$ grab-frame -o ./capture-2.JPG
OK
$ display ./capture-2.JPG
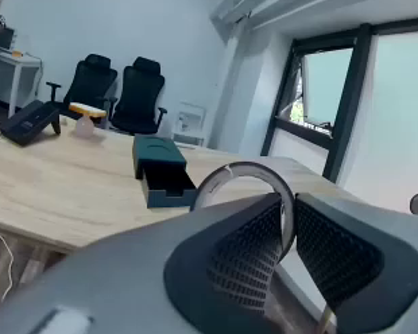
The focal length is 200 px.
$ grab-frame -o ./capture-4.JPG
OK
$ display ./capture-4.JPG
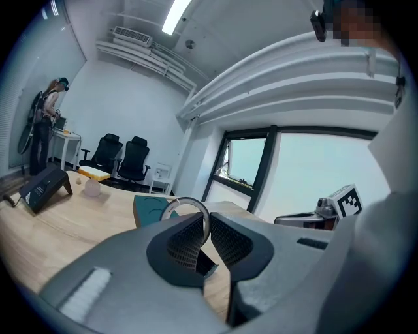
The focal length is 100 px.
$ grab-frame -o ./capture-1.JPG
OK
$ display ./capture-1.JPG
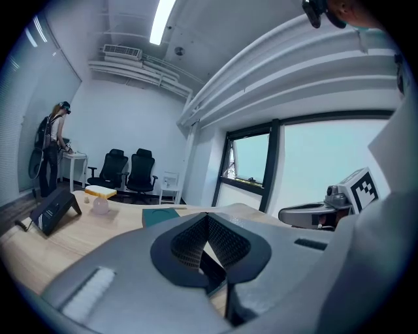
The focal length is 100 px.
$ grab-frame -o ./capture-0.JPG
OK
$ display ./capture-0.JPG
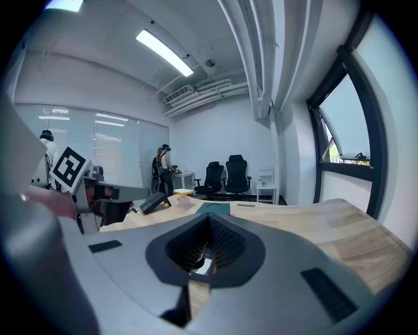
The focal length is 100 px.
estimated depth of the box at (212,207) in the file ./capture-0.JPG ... 49cm
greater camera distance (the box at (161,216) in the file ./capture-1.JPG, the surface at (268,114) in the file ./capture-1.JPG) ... the surface at (268,114) in the file ./capture-1.JPG
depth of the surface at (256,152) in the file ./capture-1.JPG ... 149cm
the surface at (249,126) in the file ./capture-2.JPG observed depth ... 204cm
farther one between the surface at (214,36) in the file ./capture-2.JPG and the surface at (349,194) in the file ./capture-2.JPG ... the surface at (214,36) in the file ./capture-2.JPG
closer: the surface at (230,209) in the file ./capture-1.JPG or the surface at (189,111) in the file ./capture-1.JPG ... the surface at (230,209) in the file ./capture-1.JPG
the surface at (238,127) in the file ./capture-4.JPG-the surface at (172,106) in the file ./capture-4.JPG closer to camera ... the surface at (238,127) in the file ./capture-4.JPG
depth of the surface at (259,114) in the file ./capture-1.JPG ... 108cm
